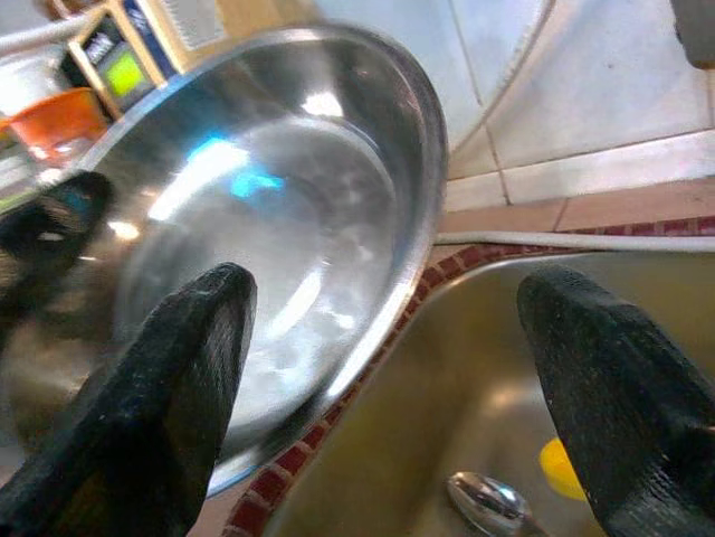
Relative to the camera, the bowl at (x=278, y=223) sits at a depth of 17.1 centimetres.
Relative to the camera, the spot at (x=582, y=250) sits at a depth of 33.7 centimetres.
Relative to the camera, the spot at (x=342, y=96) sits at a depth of 16.2 centimetres.
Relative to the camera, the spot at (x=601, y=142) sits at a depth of 36.6 centimetres.
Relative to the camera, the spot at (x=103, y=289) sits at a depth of 18.2 centimetres.
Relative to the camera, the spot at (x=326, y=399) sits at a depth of 9.5 centimetres.
